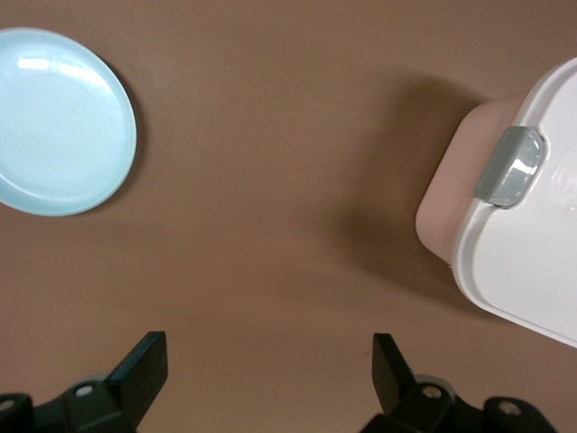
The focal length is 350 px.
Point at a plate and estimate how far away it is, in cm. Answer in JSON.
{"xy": [67, 115], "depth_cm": 37.2}
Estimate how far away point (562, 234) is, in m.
0.301
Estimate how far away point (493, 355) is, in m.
0.507
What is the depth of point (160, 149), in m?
0.394
